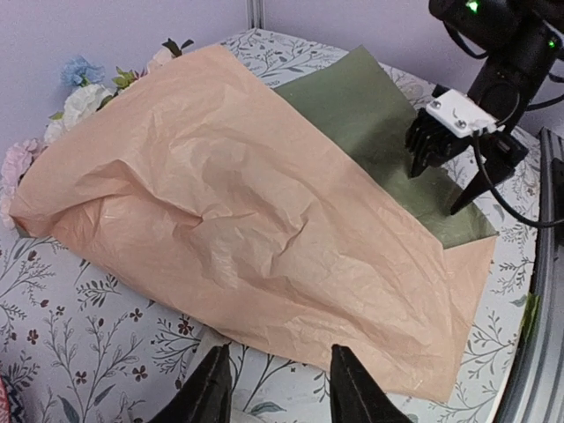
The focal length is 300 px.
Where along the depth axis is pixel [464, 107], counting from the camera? about 194 mm
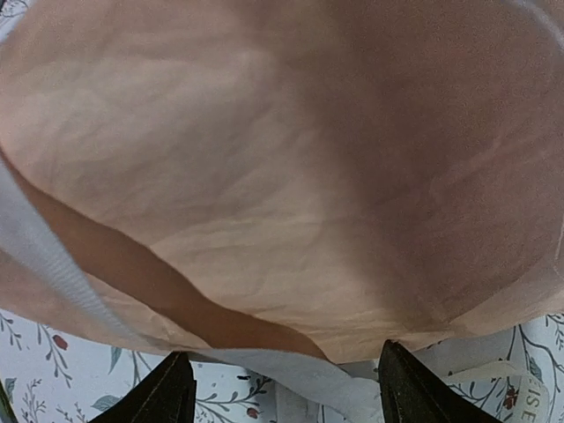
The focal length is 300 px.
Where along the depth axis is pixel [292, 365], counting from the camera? about 114 mm
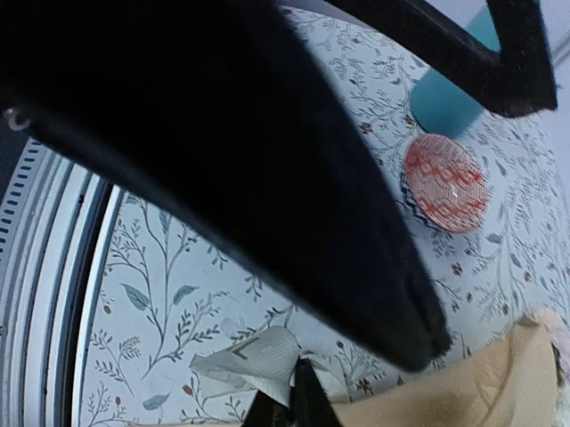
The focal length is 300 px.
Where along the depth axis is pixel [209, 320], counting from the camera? about 255 mm
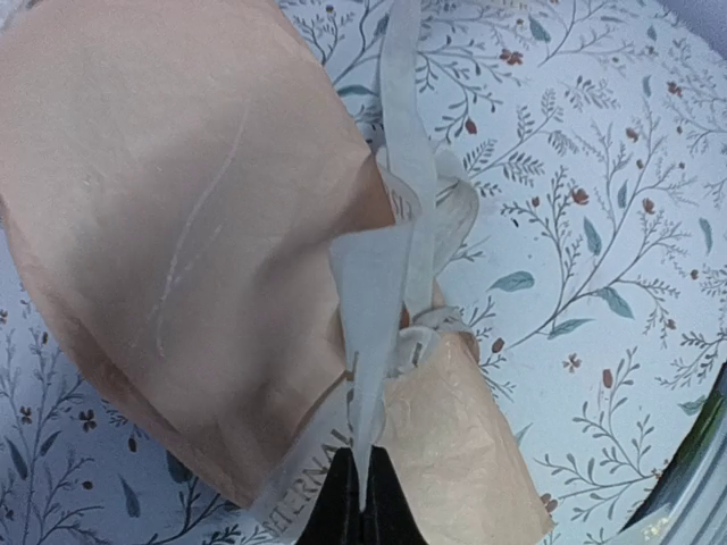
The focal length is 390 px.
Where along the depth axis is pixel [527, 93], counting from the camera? about 228 mm
